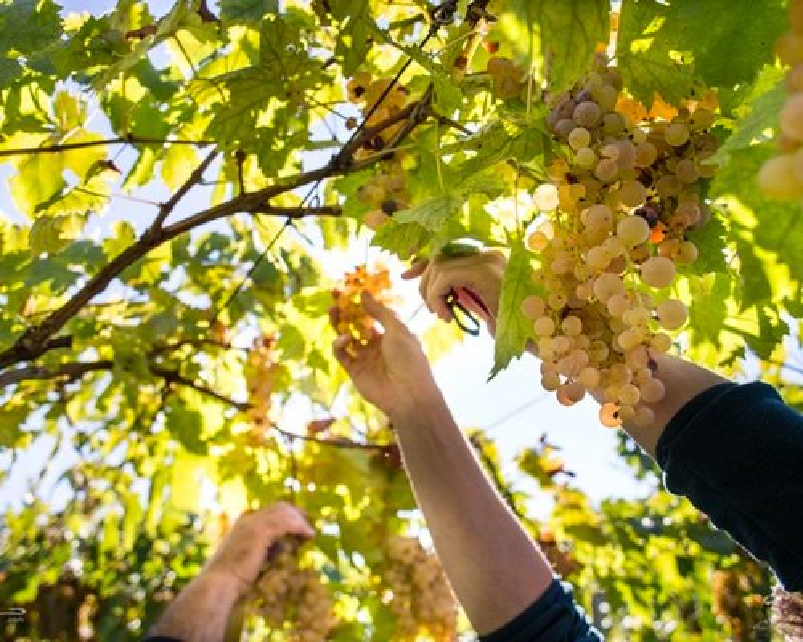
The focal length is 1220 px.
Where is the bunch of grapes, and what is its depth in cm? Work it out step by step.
Location: (614, 244)
Endpoints: (604, 424), (614, 68)
Span in pixels = sqrt((614 - 604)^2 + (424 - 68)^2) = 356 px
Real span ≈ 23.9 cm
Depth = focal length * real span / span in pixels = 1220 * 23.9 / 356 = 81.9 cm
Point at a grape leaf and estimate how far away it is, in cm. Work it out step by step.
Location: (513, 307)
Endpoints: (498, 373), (522, 239)
Span in pixels = sqrt((522 - 498)^2 + (373 - 239)^2) = 136 px
Real span ≈ 10.1 cm
Depth = focal length * real span / span in pixels = 1220 * 10.1 / 136 = 90.6 cm
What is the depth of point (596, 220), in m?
0.795
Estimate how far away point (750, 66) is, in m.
0.767
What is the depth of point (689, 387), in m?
0.972
